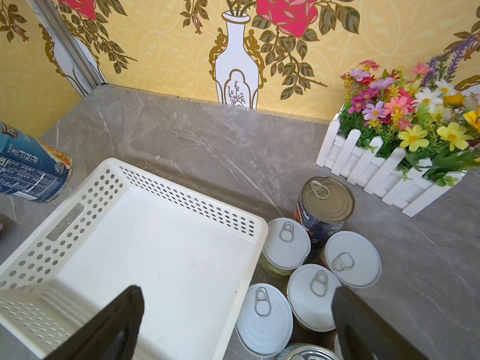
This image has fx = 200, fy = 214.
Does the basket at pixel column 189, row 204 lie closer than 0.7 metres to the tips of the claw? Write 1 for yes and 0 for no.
1

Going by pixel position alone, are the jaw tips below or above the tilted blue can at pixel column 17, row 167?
Below

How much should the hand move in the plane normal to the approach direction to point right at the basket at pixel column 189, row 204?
0.087 metres to the left, 0.120 metres down

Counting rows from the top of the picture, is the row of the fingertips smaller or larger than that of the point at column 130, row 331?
Smaller

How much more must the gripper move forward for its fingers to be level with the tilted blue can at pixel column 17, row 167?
0.174 metres

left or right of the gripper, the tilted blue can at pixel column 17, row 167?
Left

